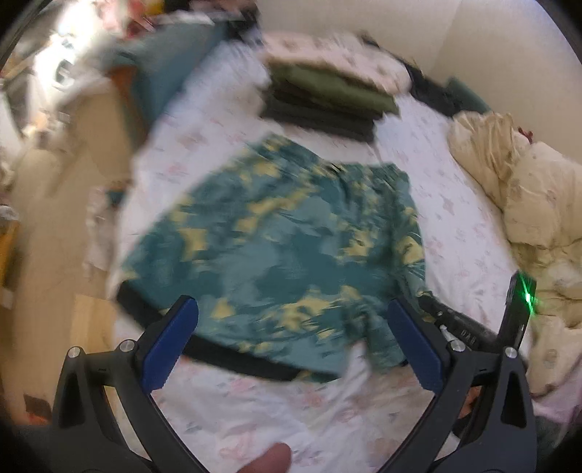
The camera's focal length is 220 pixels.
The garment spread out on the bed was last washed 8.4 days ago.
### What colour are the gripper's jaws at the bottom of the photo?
Black

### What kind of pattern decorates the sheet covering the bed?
A floral pattern

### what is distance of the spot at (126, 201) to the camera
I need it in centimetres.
29.0cm

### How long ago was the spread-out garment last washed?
8.4 days ago

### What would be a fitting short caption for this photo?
Robot gripper over clothing on a bed

